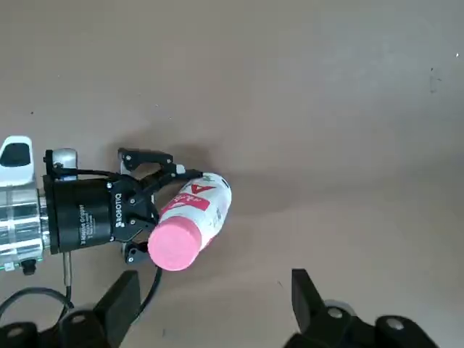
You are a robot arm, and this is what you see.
Q1. Width of the cap at (172,246) please.
A: 4 cm B: 7 cm C: 14 cm
A1. A

Q2. The cap at (172,246) — depth?
A: 4 cm B: 7 cm C: 12 cm D: 21 cm
A2. D

